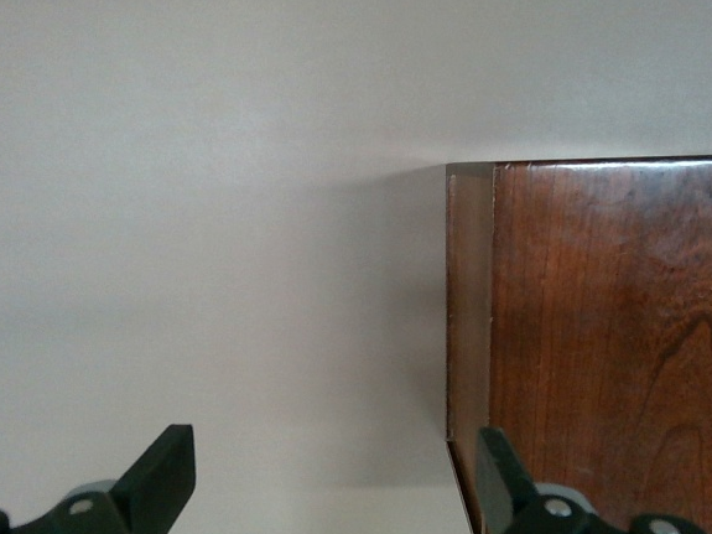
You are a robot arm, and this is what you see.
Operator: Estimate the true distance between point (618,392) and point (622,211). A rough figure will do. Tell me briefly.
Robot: Best guess: 138 millimetres.
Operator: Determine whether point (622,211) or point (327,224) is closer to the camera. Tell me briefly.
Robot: Point (622,211), it seems.
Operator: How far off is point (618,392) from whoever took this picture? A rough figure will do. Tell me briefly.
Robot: Looks like 360 millimetres.
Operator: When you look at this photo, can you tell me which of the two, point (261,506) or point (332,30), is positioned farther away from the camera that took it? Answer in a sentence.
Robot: Point (261,506) is more distant.
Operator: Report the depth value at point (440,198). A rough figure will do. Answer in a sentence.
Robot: The camera is 546 millimetres from point (440,198).
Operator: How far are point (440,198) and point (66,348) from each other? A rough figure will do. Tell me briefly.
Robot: Estimated: 490 millimetres.
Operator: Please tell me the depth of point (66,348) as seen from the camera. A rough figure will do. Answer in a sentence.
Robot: Its depth is about 594 millimetres.
